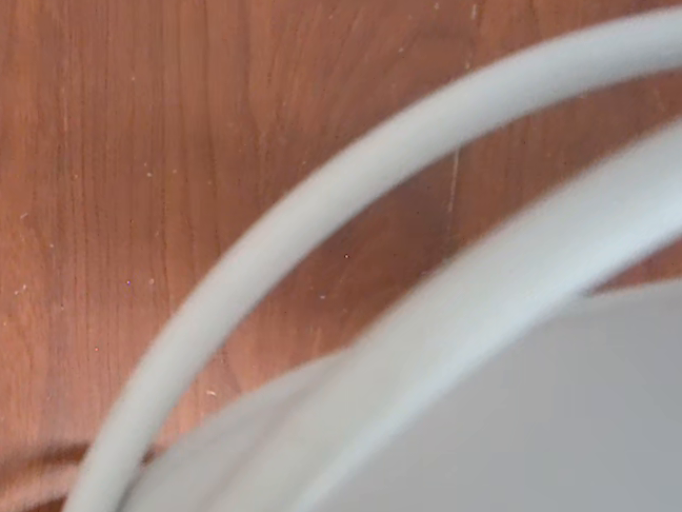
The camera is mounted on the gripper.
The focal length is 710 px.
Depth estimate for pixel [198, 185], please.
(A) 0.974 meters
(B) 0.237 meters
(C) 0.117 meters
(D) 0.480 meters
B
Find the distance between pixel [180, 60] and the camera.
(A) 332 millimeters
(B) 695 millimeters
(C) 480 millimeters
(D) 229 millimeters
D
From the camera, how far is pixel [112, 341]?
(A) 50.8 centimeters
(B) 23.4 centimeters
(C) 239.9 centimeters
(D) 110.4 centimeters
B
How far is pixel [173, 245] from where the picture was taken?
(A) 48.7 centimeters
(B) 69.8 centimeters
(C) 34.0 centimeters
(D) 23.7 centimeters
D
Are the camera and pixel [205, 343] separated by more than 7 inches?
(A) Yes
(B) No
B
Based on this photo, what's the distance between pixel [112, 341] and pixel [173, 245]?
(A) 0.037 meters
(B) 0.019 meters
A
